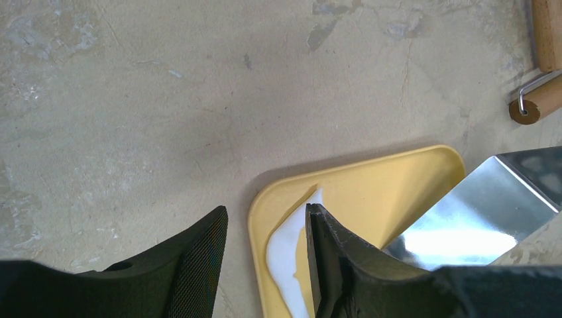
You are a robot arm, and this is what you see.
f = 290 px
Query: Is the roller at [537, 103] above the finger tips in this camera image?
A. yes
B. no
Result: A
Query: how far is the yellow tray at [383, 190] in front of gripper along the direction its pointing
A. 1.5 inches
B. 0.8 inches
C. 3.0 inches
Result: C
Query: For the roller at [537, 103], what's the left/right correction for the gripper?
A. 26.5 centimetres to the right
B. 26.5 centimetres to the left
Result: A
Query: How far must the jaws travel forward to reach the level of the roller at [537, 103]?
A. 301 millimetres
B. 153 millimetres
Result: B
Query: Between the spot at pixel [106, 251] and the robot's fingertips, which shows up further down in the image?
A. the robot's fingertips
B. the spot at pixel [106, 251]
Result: B
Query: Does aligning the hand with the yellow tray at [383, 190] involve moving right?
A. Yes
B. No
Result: A
